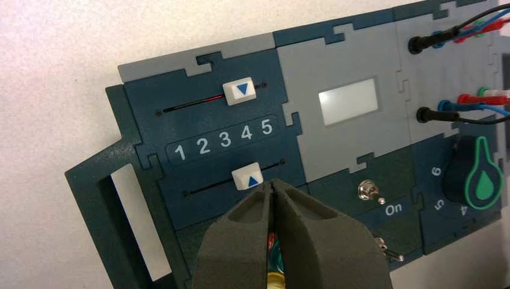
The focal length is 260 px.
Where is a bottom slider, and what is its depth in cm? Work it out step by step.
Location: (248, 177)
Edges: (234, 182), (261, 172)
Span in pixels = sqrt((261 - 234)^2 + (182 - 172)^2) = 29 px
True span: about 1.9 cm
Depth = focal length * true span / span in pixels = 260 * 1.9 / 29 = 17.0 cm
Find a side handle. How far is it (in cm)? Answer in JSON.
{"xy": [97, 199], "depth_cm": 15.7}
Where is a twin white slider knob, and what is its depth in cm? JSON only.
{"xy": [242, 91], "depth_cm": 15.7}
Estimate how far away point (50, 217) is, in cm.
22.9
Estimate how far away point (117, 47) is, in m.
0.223
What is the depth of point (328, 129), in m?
0.194
